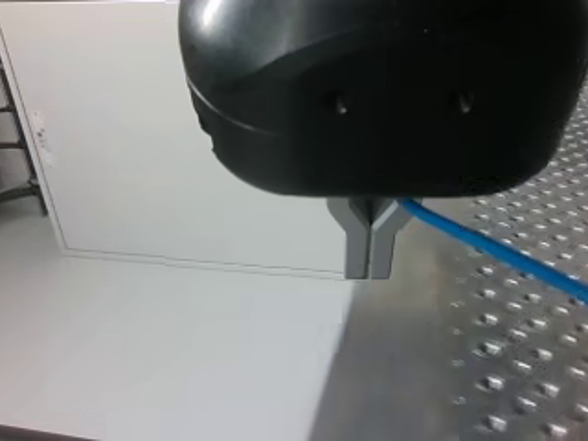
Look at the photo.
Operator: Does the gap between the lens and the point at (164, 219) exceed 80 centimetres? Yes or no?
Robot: yes
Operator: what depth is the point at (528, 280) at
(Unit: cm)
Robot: around 26.6 centimetres
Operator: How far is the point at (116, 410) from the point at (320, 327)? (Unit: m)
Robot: around 0.458 metres
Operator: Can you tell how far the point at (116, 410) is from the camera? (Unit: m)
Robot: around 1.093 metres
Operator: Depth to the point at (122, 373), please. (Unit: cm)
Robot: around 118.0 centimetres
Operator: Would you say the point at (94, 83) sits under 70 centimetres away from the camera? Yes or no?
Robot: no
